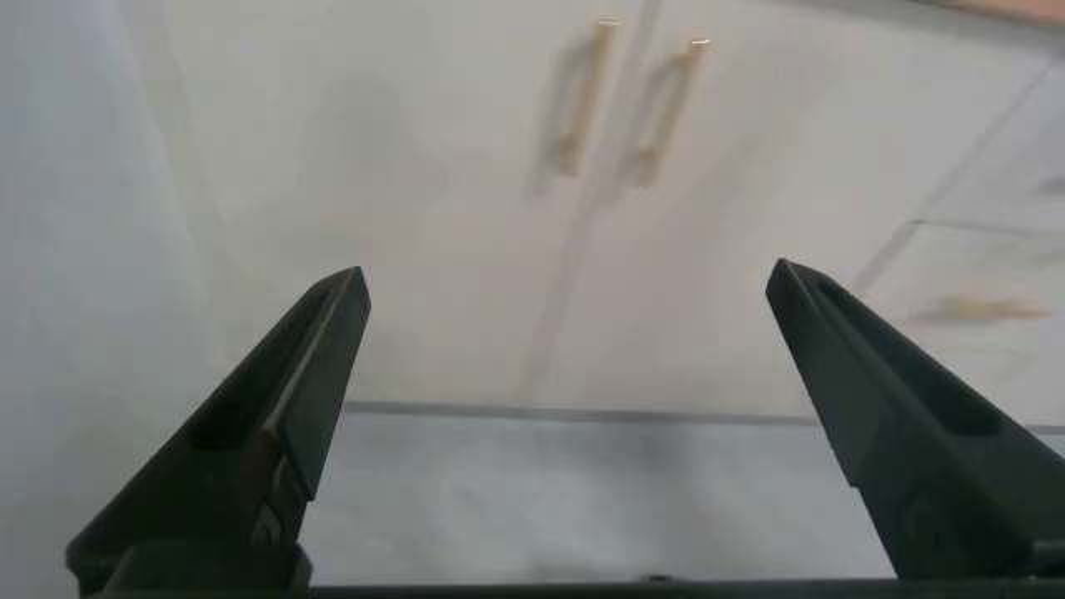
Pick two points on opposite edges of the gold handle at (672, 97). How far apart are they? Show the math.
Actual size: about 14.5 cm
Edges: (640, 183), (695, 40)
Apparent size = sqrt((695 - 640)^2 + (183 - 40)^2) = 153 px
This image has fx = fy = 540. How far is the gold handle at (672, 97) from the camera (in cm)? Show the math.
Depth = focal length * actual size / apparent size = 540 * 14.5 / 153 = 51.2 cm
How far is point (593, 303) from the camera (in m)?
0.700
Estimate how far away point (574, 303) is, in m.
0.697
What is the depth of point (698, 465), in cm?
97.0
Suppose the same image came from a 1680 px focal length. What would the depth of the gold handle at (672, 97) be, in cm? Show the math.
Depth = focal length * actual size / apparent size = 1680 * 14.5 / 153 = 159.2 cm
